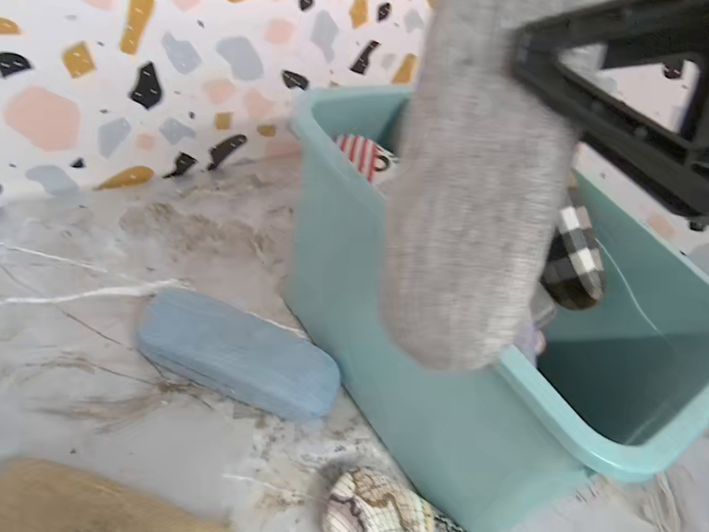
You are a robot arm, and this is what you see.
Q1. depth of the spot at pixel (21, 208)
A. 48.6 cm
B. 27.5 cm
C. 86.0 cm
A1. A. 48.6 cm

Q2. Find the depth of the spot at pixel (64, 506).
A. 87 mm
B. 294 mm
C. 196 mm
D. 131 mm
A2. B. 294 mm

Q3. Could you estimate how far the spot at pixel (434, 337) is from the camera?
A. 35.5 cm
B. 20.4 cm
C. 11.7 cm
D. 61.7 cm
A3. B. 20.4 cm

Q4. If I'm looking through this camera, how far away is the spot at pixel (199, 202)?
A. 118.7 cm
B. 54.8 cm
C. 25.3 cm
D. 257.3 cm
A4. B. 54.8 cm

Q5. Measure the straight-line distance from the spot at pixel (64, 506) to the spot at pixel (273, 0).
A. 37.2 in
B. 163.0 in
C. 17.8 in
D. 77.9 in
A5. C. 17.8 in

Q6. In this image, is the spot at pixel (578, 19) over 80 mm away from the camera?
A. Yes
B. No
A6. A. Yes

